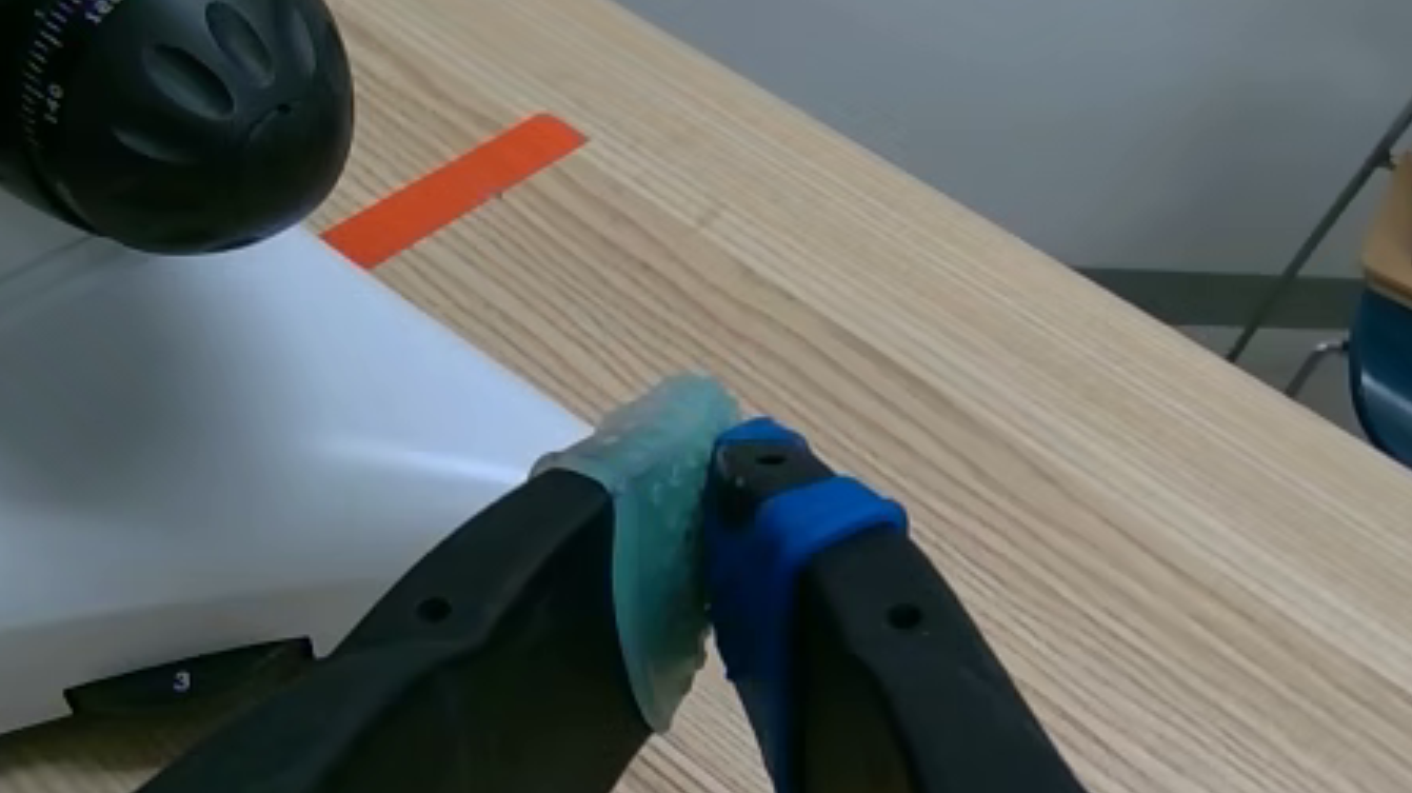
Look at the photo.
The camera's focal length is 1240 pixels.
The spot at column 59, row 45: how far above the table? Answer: 0.139 meters
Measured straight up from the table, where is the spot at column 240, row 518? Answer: 0.049 meters
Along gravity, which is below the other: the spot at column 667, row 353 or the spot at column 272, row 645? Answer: the spot at column 667, row 353
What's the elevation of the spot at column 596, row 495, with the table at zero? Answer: 0.155 meters
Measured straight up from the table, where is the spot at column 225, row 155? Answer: 0.128 meters
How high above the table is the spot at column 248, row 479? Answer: 0.052 meters
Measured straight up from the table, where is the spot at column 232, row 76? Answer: 0.136 meters
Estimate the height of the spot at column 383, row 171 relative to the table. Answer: 0.000 meters
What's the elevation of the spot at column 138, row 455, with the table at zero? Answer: 0.057 meters
